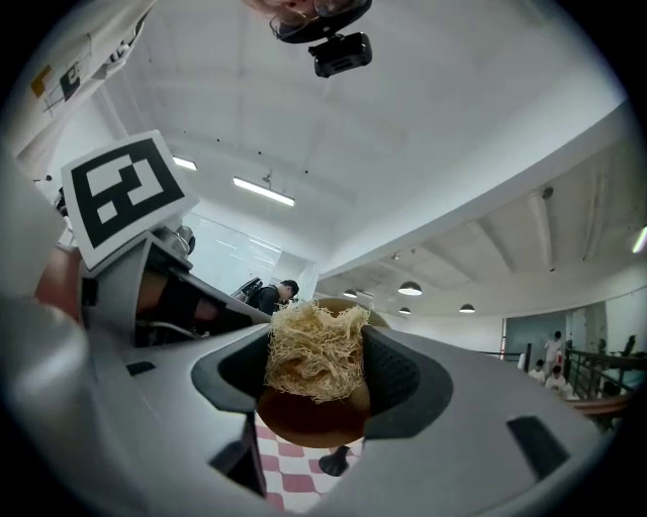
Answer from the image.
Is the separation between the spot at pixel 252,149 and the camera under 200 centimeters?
No
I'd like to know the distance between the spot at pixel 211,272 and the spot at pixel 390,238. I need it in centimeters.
About 353.4 centimeters
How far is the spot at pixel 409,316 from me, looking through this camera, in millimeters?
About 6297 millimeters
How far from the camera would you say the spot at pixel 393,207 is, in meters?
About 1.751 meters
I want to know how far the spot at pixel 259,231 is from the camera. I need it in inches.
About 137.7 inches
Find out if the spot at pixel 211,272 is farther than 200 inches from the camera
No
